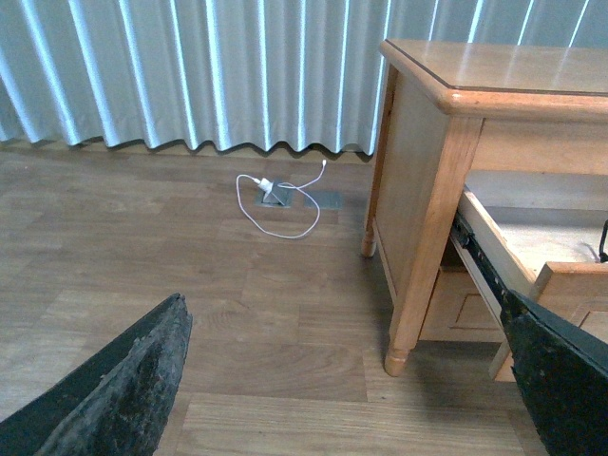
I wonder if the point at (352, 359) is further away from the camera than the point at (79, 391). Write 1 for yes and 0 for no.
1
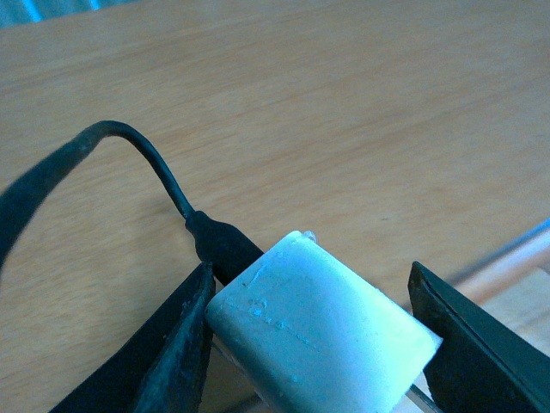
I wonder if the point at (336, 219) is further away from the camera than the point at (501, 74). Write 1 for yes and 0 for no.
0
